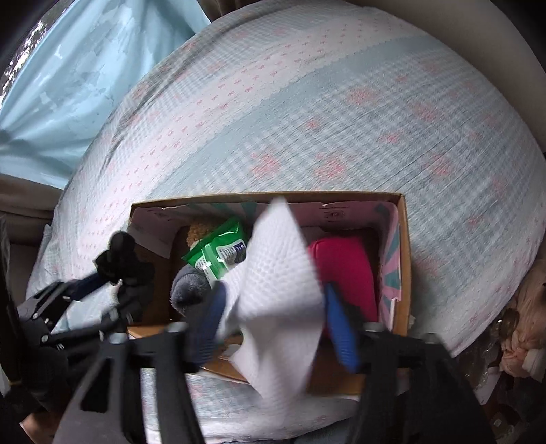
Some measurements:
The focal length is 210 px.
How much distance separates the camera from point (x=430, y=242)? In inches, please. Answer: 8.0 inches.
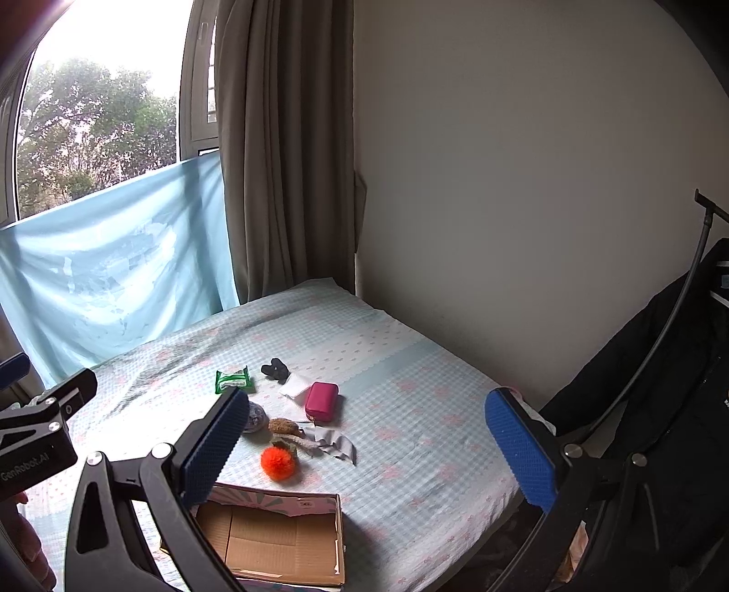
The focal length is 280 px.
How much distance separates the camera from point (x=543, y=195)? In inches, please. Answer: 21.9 inches.
